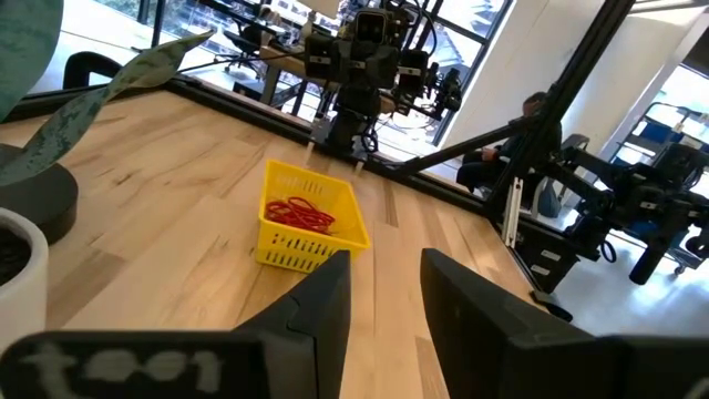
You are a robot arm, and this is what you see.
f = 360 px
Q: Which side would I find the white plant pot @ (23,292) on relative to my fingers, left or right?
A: Left
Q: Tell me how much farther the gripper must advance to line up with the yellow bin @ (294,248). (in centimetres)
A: 21.7 centimetres
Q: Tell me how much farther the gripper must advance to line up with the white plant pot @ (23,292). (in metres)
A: 0.050 metres
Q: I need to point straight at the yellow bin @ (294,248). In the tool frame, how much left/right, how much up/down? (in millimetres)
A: 72 millimetres left, 105 millimetres down
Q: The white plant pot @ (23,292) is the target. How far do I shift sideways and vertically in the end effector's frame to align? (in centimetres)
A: 17.2 centimetres left, 4.4 centimetres down
